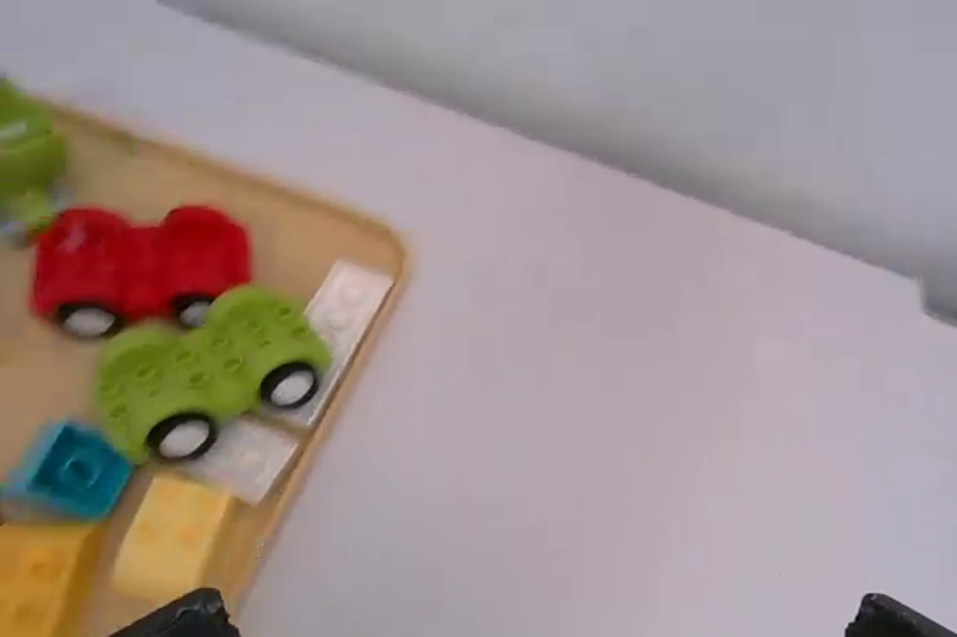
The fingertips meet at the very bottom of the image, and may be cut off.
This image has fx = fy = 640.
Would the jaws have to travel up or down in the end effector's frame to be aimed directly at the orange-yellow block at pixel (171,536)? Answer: down
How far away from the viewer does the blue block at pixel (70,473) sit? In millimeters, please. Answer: 256
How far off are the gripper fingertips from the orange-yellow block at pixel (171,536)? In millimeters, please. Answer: 214
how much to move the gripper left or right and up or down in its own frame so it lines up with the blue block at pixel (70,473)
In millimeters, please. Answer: 190 left / 68 down
